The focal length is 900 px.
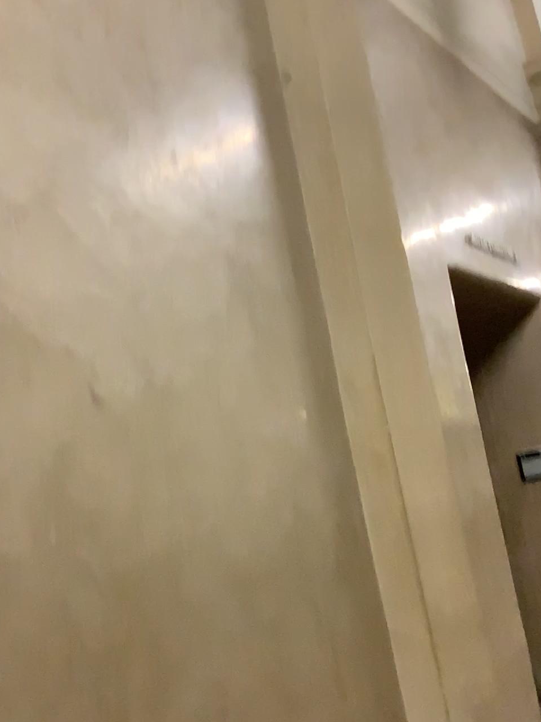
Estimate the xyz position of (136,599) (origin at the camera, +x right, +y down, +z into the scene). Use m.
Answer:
(-0.36, 0.64, 2.35)

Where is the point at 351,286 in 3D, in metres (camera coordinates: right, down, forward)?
(0.32, -0.29, 3.60)

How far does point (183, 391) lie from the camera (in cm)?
275

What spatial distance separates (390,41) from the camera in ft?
16.7

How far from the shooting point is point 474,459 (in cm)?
438

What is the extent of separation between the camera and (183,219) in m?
2.96

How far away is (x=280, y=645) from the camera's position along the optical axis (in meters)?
2.84

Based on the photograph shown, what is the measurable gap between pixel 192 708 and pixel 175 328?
112 centimetres

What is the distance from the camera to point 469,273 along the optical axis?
5.09 metres

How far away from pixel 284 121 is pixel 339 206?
40 centimetres

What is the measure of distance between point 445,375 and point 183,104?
1.86 metres

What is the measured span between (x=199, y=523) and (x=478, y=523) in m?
2.03

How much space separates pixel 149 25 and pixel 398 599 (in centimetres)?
224

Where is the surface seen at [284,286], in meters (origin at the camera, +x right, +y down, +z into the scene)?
(0.05, -0.28, 3.41)

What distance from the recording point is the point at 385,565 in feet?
11.2

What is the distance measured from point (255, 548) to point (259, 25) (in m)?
2.13

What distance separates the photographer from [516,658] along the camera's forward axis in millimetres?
4258

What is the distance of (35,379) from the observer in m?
2.22
